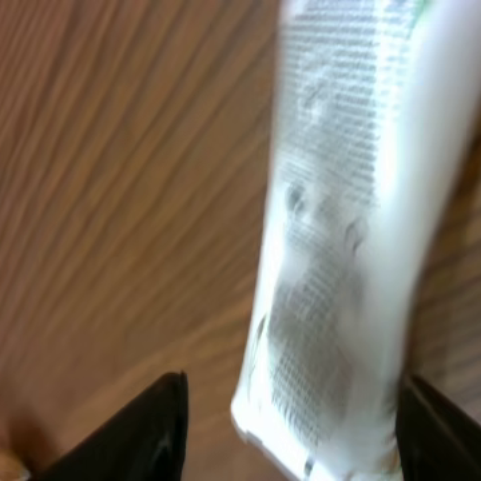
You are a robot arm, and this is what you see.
the tube depth along approach from the fingertips: 5.2 centimeters
end effector lateral offset to the tube: right: 2.6 centimeters
EE vertical move in image to aim at the tube: up
